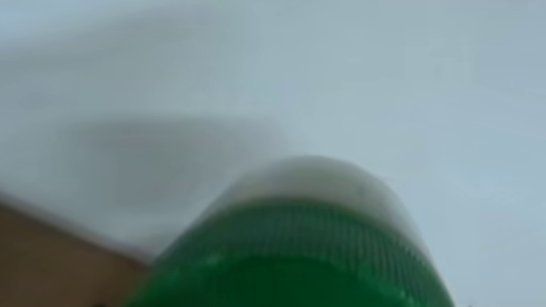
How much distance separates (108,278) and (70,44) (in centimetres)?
18.6

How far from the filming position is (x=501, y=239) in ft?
0.933

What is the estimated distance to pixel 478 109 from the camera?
0.238 metres

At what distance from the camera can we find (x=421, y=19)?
219 mm

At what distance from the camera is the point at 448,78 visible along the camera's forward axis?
0.762 feet

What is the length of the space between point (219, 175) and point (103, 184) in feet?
0.360

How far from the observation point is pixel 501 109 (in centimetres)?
23.4

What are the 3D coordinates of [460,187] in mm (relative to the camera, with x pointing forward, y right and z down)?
(271, 101, 19)

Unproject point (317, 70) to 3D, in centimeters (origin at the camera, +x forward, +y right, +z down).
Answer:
(25.5, 2.2, -4.1)

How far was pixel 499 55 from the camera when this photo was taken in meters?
0.217

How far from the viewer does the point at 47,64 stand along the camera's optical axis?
1.056 feet

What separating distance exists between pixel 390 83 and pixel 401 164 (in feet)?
0.170

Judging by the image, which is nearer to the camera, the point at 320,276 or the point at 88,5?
the point at 320,276

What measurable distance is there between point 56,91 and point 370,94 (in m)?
0.209

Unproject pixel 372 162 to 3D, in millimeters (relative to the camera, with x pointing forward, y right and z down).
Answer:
(281, 55, 5)

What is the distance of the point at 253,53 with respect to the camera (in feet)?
0.860

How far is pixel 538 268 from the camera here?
289 millimetres

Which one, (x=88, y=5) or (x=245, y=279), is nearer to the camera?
(x=245, y=279)

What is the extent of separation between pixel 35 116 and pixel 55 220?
10.2 centimetres

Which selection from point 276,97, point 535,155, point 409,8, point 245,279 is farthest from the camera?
point 276,97

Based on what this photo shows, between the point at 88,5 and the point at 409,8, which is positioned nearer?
the point at 409,8

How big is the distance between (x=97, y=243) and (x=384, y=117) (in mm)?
268

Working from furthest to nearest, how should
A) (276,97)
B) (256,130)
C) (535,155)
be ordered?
(256,130), (276,97), (535,155)
